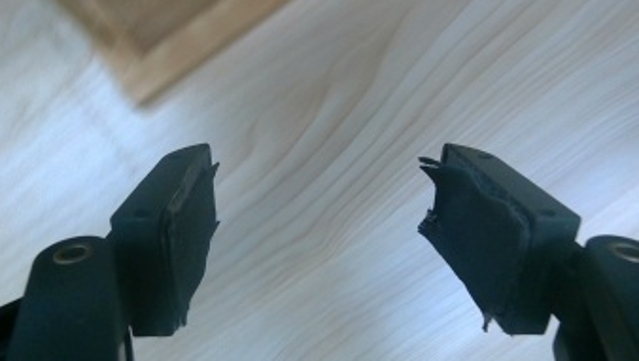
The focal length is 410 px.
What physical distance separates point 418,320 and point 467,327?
25mm

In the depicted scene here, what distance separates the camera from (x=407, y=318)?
0.704 feet

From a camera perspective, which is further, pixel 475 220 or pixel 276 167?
pixel 276 167

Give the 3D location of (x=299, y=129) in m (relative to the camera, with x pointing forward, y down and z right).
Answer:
(0.228, -0.028, -0.011)

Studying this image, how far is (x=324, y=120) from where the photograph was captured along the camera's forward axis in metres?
0.23

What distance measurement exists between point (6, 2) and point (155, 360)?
0.756ft

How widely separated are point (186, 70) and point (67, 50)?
77 millimetres

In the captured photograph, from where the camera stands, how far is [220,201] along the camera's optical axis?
22.3cm

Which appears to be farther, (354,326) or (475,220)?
(354,326)

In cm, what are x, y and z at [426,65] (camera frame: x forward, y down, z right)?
(23.1, -6.4, 5.9)

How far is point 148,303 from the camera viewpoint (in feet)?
0.26

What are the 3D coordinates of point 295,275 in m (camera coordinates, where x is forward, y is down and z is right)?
(0.218, 0.050, -0.013)

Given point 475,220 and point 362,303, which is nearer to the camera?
point 475,220

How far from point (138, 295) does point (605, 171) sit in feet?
0.78

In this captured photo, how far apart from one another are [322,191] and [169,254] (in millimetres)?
149

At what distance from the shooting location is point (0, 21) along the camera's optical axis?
0.24 m

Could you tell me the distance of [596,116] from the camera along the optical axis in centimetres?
22.6

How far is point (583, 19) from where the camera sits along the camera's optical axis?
23.3 cm

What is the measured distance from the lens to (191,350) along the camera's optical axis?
8.40 inches

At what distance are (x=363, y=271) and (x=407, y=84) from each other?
0.10 meters

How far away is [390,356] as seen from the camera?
212 mm
